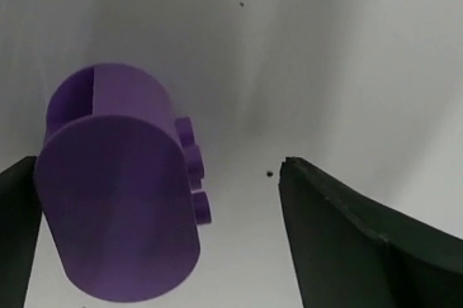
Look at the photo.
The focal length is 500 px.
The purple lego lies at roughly 123 millimeters from the camera.
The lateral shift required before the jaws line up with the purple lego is 9 millimeters left.
